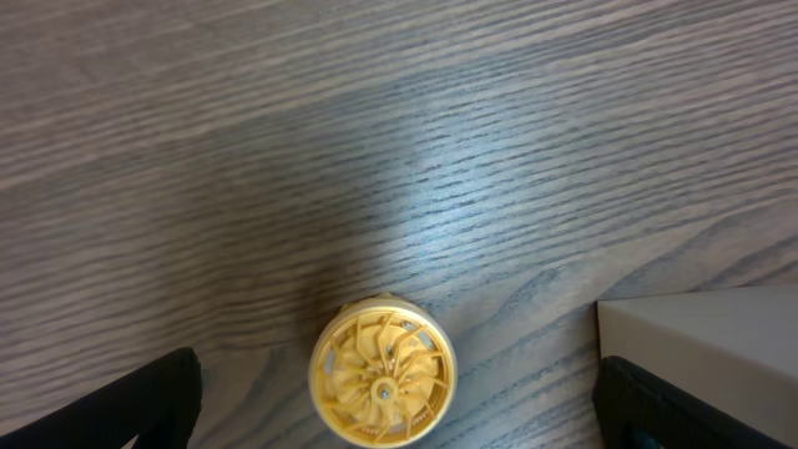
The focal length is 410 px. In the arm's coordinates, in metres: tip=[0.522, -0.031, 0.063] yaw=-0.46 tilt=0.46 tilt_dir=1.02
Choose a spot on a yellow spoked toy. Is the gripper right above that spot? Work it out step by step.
Yellow spoked toy: at (383, 363)
Going straight down, the gripper lands at: (391, 323)
Offset right in the image ≈ -0.003 m
Offset up in the image ≈ -0.014 m
Image right, in the arm's axes = (cos(yaw), sin(yaw)) = (cos(-0.46), sin(-0.46)) = (0.896, -0.444)
Image up, in the arm's axes = (-sin(yaw), cos(yaw)) = (0.444, 0.896)
Move = offset right * image right + offset up * image up = -0.003 * (0.896, -0.444) + (-0.014) * (0.444, 0.896) = (-0.009, -0.011) m
New position = tip + move = (0.522, -0.031) + (-0.009, -0.011) = (0.513, -0.042) m
Distance to move = sqrt((-0.009)^2 + (-0.011)^2) = 0.014 m
Lined up (within 0.02 m)? 0.014 < 0.02, so yes
